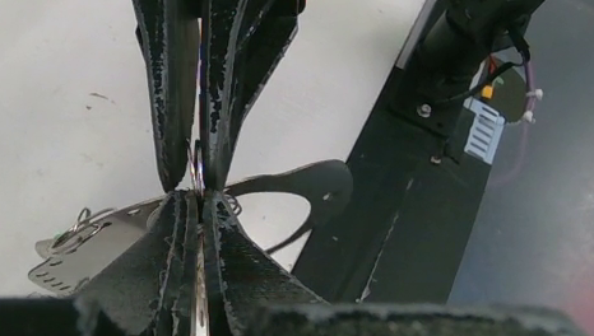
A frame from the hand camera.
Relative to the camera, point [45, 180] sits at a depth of 44.7 centimetres.
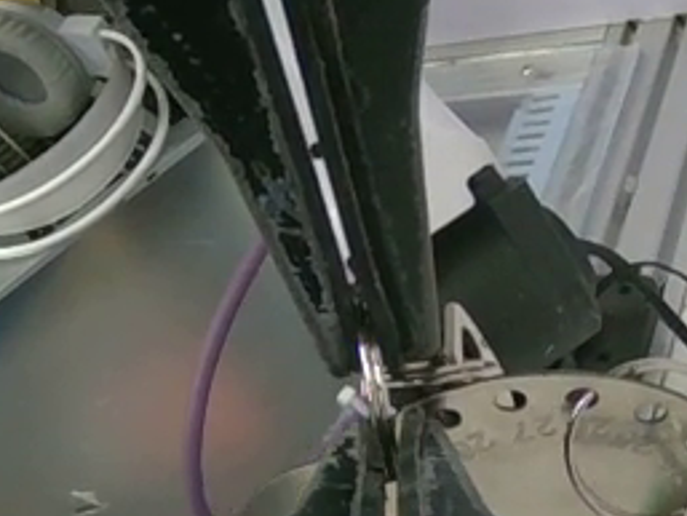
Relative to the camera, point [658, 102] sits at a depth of 61.9 centimetres.
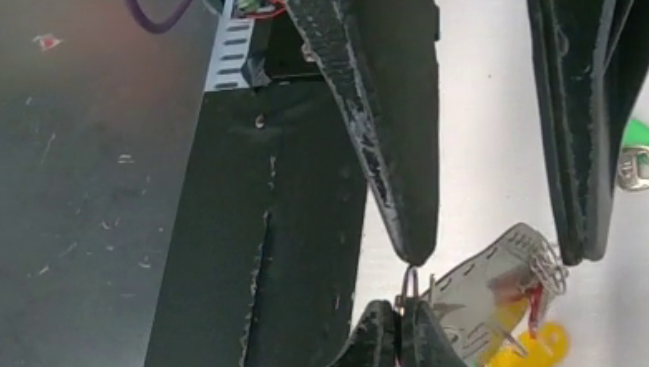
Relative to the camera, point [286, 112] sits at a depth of 46.2 centimetres.
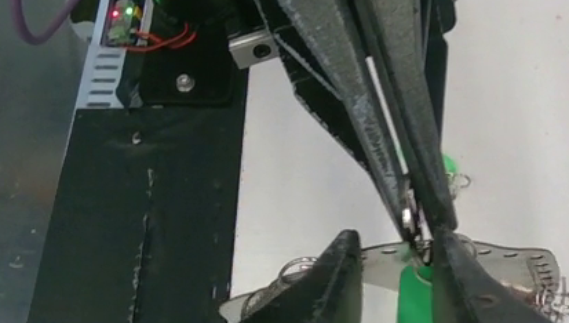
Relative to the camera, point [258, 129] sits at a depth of 46.5 centimetres.
